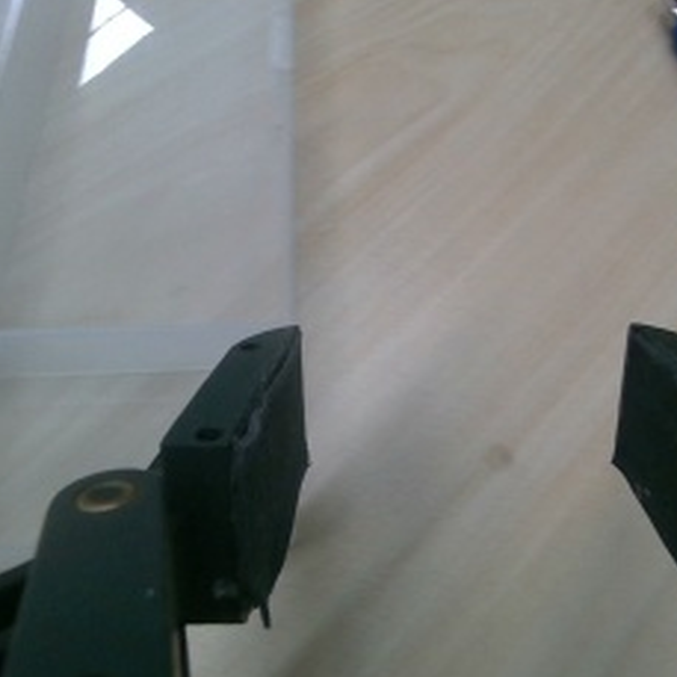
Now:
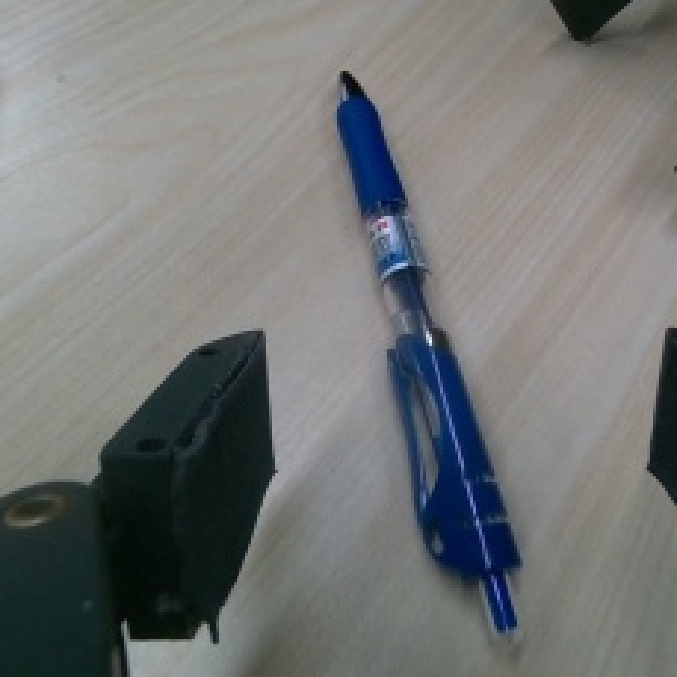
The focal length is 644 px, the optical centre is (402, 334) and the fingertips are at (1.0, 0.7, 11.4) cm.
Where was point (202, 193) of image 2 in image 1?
[504, 94]
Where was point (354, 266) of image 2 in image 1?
[632, 166]
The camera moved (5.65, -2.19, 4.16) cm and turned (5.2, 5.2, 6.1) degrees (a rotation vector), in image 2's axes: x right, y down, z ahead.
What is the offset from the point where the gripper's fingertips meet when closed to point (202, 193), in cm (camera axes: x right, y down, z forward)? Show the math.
Match in image 1: (504, 94)
Lens distortion: small
With the camera's turn undone = (504, 94) rotated by (-5.2, -5.2, -6.1) degrees = (421, 154)
Shift in x = 421 − 202 = 219 px
Pixels from centre = 421 − 402 = 19 px
Depth = (focal length × move right − pixels from centre × move ahead) / shift = (644 × 5.65 − 19 × 4.16) / 219 = (3638.6 − 79.04) / 219 = 3559.56 / 219 = 16.3 cm
Right of the camera = (x − centre x) × depth / focal length = (202 − 402) × 16.3 / 644 = -5.1 cm
Down from the camera = (y − centre y) × depth / focal length = (193 − 334) × 16.3 / 644 = -3.6 cm
From the fingertips = (right, down, depth) − fingertips = (-5.1, -3.6, 16.3) − (1.0, 0.7, 11.4) = (-6.1, -4.3, 4.9) cm
If I closed now, would that point be between the fingertips? no
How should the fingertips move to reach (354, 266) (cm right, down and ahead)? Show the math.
Match in image 1: (632, 166)
Lens distortion: small
With the camera's turn undone = (632, 166) rotated by (-5.2, -5.2, -6.1) degrees = (549, 211)
Shift in x = 549 − 354 = 195 px
Pixels from centre = 549 − 402 = 147 px
Depth = (focal length × move right − pixels from centre × move ahead) / shift = (644 × 5.65 − 147 × 4.16) / 195 = (3638.6 − 611.52) / 195 = 3027.08 / 195 = 15.5 cm
Right of the camera = (x − centre x) × depth / focal length = (354 − 402) × 15.5 / 644 = -1.2 cm
Down from the camera = (y − centre y) × depth / focal length = (266 − 334) × 15.5 / 644 = -1.6 cm
From the fingertips = (right, down, depth) − fingertips = (-1.2, -1.6, 15.5) − (1.0, 0.7, 11.4) = (-2.2, -2.3, 4.1) cm
If I closed now, would that point be between the fingertips? no
